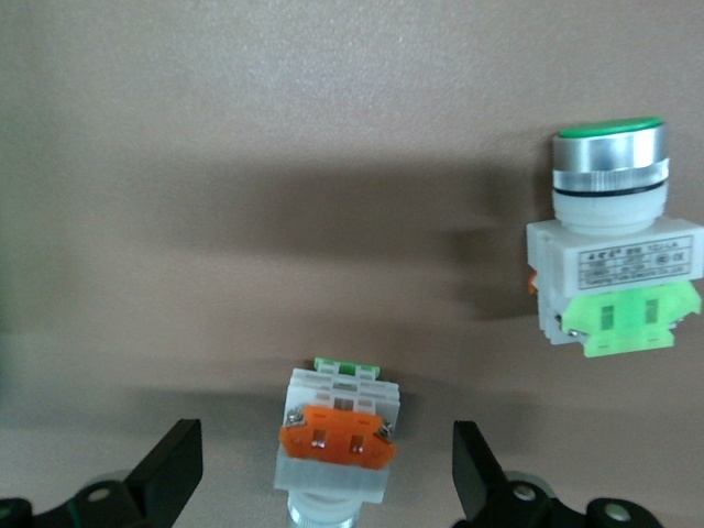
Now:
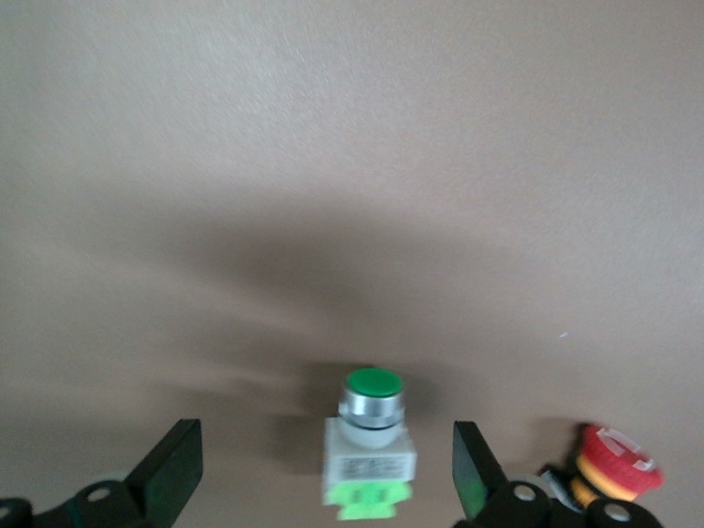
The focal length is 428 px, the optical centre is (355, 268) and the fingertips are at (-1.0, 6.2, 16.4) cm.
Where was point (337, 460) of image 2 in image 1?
[570, 256]
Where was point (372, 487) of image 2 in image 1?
[634, 298]
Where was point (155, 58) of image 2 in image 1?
out of view
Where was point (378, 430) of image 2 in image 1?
[631, 194]
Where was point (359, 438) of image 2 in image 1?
[598, 220]
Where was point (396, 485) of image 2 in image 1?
[675, 290]
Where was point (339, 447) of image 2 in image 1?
[565, 242]
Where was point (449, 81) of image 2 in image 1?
out of view
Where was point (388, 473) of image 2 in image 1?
[661, 269]
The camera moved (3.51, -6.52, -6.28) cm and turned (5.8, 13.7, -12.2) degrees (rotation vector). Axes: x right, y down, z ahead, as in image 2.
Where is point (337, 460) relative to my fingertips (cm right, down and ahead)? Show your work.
Same point in image 1: (570, 256)
Lens distortion: small
With the camera's turn undone = (570, 256) rotated by (-5.8, -13.7, 12.2) degrees = (449, 330)
Shift in y = 330 - 460 = -130 px
Pixels from centre = 330 - 268 = 62 px
Depth = (focal length * move down - pixels from centre * move ahead) / shift = (428 * (-6.52) - 62 * (-6.28)) / (-130) = (-2790.56 - (-389.36)) / (-130) = -2401.2 / (-130) = 18.5 cm
Right of the camera = (x - centre x) * depth / focal length = (337 - 355) * 18.5 / 428 = -0.8 cm
Down from the camera = (y - centre y) * depth / focal length = (460 - 268) * 18.5 / 428 = 8.3 cm
From the fingertips = (right, down, depth) - fingertips = (-0.8, 8.3, 18.5) - (-1.0, 6.2, 16.4) = (0.2, 2.1, 2.1) cm
Between the fingers? no
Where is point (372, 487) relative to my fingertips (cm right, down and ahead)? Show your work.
Same point in image 1: (634, 298)
Lens distortion: small
With the camera's turn undone = (634, 298) rotated by (-5.8, -13.7, 12.2) degrees = (494, 379)
Shift in x = 494 - 372 = 122 px
Pixels from centre = 494 - 355 = 139 px
Depth = (focal length * move right - pixels from centre * move ahead) / shift = (428 * 3.51 - 139 * (-6.28)) / 122 = (1502.28 - (-872.92)) / 122 = 2375.2 / 122 = 19.5 cm
Right of the camera = (x - centre x) * depth / focal length = (372 - 355) * 19.5 / 428 = 0.8 cm
Down from the camera = (y - centre y) * depth / focal length = (487 - 268) * 19.5 / 428 = 10.0 cm
From the fingertips = (right, down, depth) - fingertips = (0.8, 10.0, 19.5) - (-1.0, 6.2, 16.4) = (1.8, 3.8, 3.1) cm
Between the fingers? no
